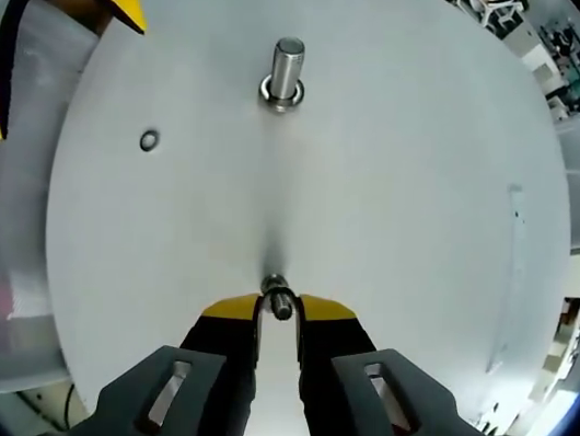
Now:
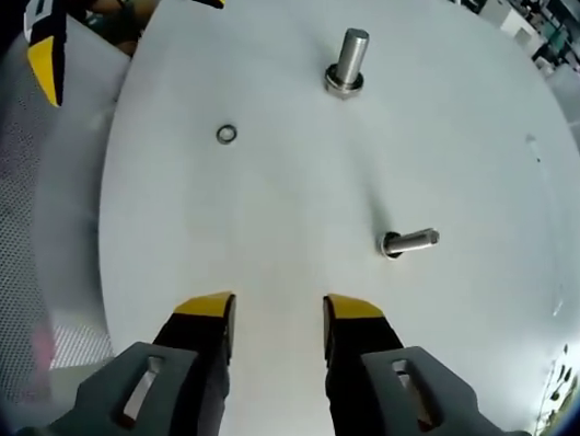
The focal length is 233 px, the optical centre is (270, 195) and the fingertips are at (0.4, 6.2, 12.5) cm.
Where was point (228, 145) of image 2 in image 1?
[150, 152]
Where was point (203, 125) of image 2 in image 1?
[129, 129]
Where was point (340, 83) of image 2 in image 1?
[276, 98]
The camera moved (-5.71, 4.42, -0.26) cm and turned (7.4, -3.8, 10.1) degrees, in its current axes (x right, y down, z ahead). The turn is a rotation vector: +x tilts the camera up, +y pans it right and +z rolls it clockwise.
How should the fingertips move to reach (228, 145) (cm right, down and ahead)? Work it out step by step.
Same point in image 1: (150, 152)
Lens distortion: too large to triangulate
Depth by eye ≈ 18.1 cm
Right of the camera = (x - centre x) * depth / focal length = (228 - 270) * 18.1 / 233 = -3.3 cm
Down from the camera = (y - centre y) * depth / focal length = (145 - 195) * 18.1 / 233 = -3.9 cm
From the fingertips = (right, down, depth) - fingertips = (-3.3, -3.9, 18.1) - (0.4, 6.2, 12.5) = (-3.7, -10.1, 5.6) cm
Would closing now pinch that exact spot? no
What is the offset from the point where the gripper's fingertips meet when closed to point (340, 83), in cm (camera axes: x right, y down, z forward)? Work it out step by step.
Same point in image 1: (276, 98)
Lens distortion: too large to triangulate
Depth by eye ≈ 17.8 cm
Right of the camera ≈ 6.1 cm
Down from the camera ≈ -9.6 cm
From the fingertips = (right, down, depth) - fingertips = (6.1, -9.6, 17.8) - (0.4, 6.2, 12.5) = (5.7, -15.8, 5.3) cm
Would closing now pinch that exact spot? no
